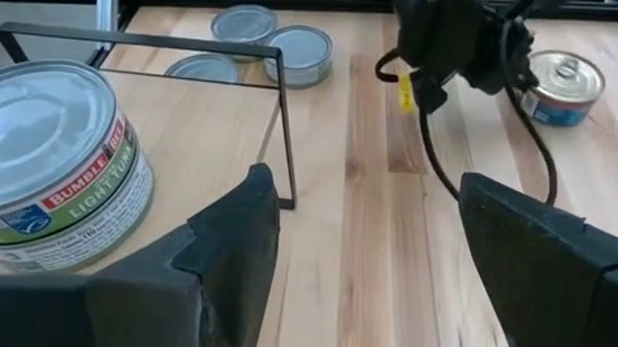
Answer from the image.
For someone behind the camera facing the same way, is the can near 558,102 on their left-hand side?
no
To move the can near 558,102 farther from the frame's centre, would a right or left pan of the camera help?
left
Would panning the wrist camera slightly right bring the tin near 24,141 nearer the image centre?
no
